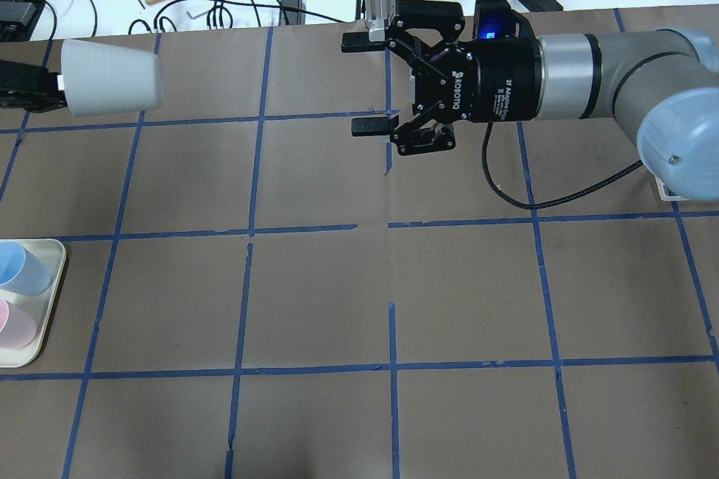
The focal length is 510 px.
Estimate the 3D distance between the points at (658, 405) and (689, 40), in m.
0.53
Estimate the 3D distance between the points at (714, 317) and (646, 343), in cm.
12.1
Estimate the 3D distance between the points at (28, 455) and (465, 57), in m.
0.83
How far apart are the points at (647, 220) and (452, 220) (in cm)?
32.6
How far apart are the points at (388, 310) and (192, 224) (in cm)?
38.1
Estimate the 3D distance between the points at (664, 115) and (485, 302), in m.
0.50
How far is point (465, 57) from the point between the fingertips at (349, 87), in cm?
11.1
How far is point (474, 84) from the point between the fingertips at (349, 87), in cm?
11.8
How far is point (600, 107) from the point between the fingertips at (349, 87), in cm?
22.8
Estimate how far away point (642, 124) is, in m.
0.39
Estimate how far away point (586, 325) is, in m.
0.80
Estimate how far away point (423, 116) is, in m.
0.49
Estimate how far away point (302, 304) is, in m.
0.84
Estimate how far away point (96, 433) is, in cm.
76.8
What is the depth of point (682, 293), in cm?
80.8
